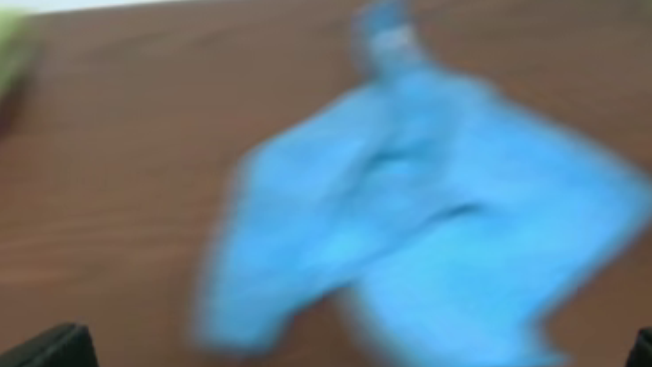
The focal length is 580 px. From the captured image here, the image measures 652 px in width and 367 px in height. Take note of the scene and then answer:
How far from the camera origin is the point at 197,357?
280 mm

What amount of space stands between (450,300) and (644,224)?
143 millimetres

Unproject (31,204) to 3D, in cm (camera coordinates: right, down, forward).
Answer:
(-17.9, 1.2, 36.0)

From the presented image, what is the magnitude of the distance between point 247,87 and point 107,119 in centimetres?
10.8

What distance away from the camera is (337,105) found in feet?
1.37

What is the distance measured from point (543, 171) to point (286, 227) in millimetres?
179

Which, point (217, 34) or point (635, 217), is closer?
point (635, 217)

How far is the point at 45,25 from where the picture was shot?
1.812 feet

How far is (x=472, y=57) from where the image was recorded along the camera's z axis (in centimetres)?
50.9

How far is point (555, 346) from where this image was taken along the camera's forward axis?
0.28m

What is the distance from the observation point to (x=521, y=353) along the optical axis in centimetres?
27.9

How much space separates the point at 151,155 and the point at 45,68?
0.17 metres

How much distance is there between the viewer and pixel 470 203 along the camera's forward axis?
35.0 cm

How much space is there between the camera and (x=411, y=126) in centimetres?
38.8

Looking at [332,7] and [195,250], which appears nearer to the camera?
[195,250]

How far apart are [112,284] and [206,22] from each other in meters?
0.32

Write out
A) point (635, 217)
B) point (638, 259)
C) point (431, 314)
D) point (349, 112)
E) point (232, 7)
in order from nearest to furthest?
1. point (431, 314)
2. point (638, 259)
3. point (635, 217)
4. point (349, 112)
5. point (232, 7)

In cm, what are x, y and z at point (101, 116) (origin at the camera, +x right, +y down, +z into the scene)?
(-16.7, -5.1, 43.5)

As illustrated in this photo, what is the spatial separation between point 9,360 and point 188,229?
265mm

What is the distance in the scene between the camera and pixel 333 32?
544 mm

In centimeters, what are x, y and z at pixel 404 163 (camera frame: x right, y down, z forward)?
(5.0, -1.3, 36.2)

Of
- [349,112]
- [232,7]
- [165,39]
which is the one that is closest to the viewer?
[349,112]

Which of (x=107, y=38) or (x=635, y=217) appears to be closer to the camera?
(x=635, y=217)
